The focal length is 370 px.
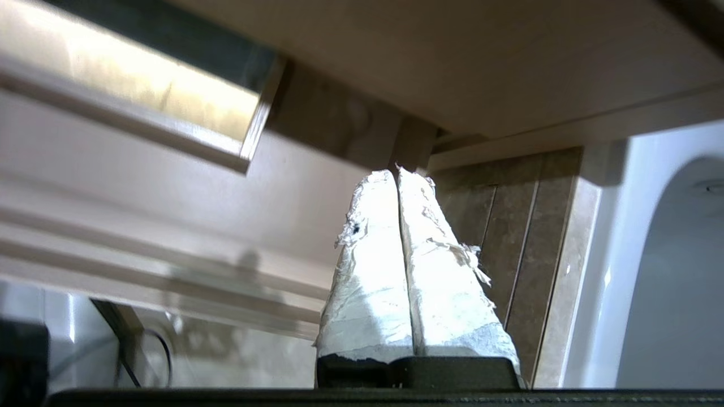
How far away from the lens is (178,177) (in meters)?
0.568

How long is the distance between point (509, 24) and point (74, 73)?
58.4cm

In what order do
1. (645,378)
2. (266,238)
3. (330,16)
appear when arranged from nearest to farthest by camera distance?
(330,16)
(645,378)
(266,238)

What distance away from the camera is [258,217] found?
2.023 feet

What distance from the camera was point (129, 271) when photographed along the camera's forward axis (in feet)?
1.824

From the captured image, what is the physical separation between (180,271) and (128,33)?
1.247ft

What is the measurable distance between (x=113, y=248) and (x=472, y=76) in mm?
558

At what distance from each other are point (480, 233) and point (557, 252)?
0.154 metres

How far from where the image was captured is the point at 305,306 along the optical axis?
2.128 feet

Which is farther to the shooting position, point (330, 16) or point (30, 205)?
point (30, 205)

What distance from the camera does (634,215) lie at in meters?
0.462

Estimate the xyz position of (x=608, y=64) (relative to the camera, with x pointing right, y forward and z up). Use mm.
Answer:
(198, 291, 115)

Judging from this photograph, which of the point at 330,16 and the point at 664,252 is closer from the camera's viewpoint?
the point at 330,16

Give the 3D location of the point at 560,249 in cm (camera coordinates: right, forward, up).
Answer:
(24.6, 45.5, -5.5)

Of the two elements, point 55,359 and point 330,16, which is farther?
point 55,359

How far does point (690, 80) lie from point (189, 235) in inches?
24.96

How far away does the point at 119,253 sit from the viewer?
0.549 metres

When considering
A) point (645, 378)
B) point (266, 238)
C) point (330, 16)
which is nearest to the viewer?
point (330, 16)

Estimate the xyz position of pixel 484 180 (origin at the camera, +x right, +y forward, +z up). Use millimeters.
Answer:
(206, 625, 45)

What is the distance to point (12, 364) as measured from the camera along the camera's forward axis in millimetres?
547

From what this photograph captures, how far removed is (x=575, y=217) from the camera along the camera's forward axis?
0.458m

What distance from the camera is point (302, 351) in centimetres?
89.6

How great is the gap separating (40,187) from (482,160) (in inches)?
26.11
